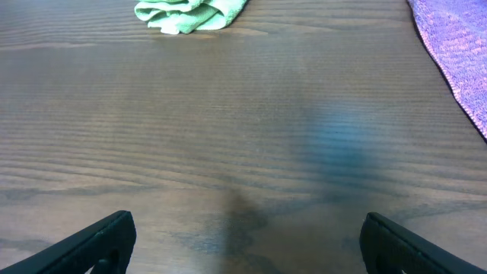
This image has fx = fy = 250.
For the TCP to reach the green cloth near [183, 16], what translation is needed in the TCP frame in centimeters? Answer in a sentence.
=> Measured from the fingertips in the gripper frame, the green cloth near [183, 16] lies 7.1cm to the left, 7.3cm up and 24.5cm forward.
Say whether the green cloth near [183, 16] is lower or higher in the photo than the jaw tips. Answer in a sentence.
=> In the photo, the green cloth near [183, 16] appears higher than the jaw tips.
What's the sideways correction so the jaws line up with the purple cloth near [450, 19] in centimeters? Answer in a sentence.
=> The arm's lateral step to align the jaws with the purple cloth near [450, 19] is 20.7cm to the right.
